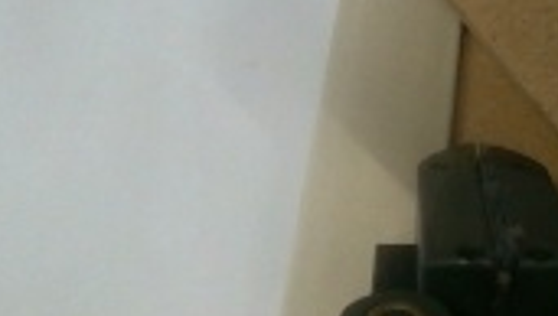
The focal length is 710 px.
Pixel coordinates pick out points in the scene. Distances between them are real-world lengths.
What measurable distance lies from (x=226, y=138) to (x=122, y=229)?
1.05 inches

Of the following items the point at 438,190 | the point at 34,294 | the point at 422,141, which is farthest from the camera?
the point at 34,294

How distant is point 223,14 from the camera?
161 millimetres

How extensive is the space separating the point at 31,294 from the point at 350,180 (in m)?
0.067

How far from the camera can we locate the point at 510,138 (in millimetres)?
117

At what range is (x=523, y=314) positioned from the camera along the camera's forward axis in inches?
2.95

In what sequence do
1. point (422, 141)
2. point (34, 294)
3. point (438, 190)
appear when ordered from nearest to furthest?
1. point (438, 190)
2. point (422, 141)
3. point (34, 294)

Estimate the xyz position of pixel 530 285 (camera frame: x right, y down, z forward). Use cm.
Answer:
(2.8, 1.4, 7.4)

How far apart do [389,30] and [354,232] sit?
1.65 inches

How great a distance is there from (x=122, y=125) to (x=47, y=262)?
3.1cm

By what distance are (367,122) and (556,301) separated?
0.056 m

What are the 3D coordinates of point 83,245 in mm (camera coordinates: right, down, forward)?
(-37, 17, 145)

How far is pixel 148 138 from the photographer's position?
0.498ft

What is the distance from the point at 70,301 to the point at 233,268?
0.031m

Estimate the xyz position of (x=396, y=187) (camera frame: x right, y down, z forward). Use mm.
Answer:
(19, 5, 114)

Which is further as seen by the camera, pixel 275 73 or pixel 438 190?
pixel 275 73

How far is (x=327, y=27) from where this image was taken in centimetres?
15.1

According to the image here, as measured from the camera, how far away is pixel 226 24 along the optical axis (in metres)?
0.159

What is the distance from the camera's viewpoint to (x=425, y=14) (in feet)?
0.431

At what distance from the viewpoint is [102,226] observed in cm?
14.6

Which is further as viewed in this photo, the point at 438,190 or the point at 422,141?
the point at 422,141

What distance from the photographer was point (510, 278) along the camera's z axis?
0.075 m

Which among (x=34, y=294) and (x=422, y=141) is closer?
(x=422, y=141)
